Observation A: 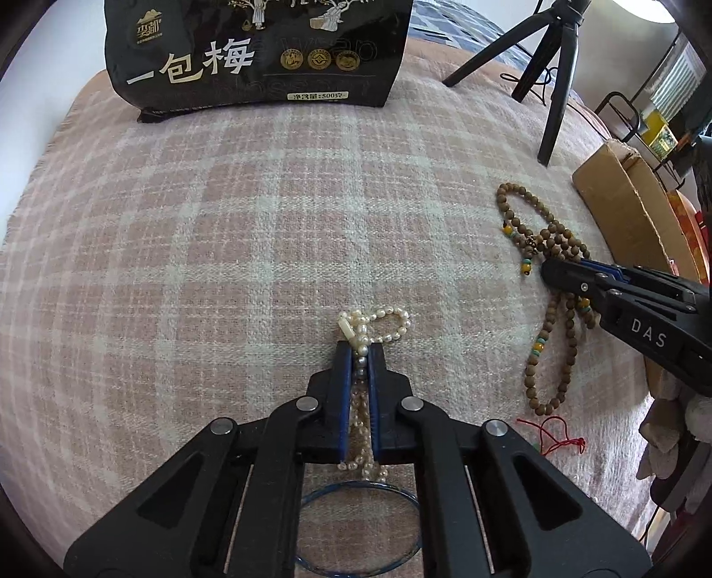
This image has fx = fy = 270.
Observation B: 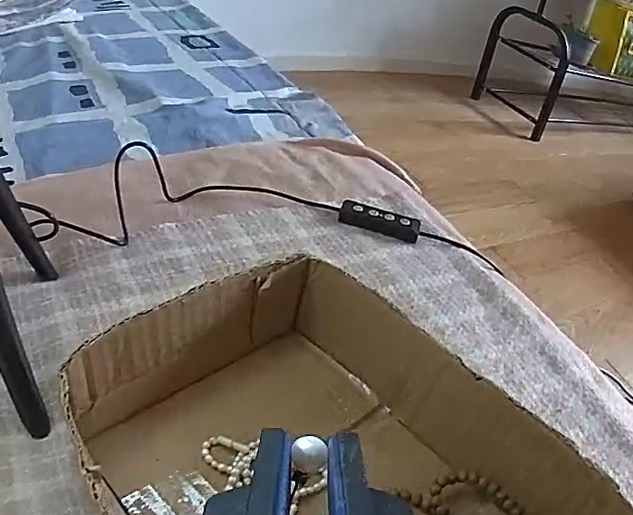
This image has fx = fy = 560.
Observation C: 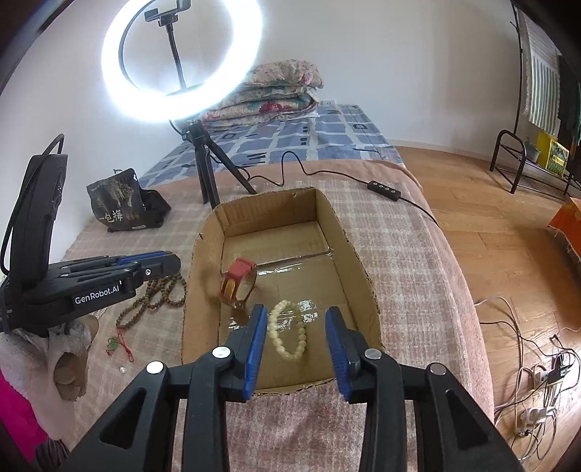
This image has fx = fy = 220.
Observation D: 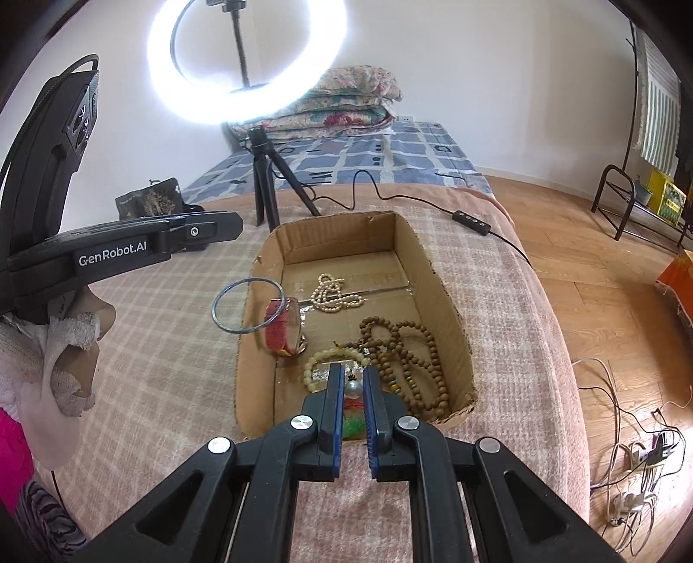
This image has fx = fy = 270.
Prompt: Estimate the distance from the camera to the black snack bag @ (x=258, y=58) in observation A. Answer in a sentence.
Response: The camera is 138 mm from the black snack bag @ (x=258, y=58) in observation A.

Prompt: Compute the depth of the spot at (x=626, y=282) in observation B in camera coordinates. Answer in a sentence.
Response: Its depth is about 1138 mm.

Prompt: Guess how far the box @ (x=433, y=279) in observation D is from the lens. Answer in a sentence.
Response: It's roughly 243 mm from the lens.

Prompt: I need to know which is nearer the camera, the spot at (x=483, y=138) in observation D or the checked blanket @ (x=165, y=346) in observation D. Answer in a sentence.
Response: The checked blanket @ (x=165, y=346) in observation D is closest.

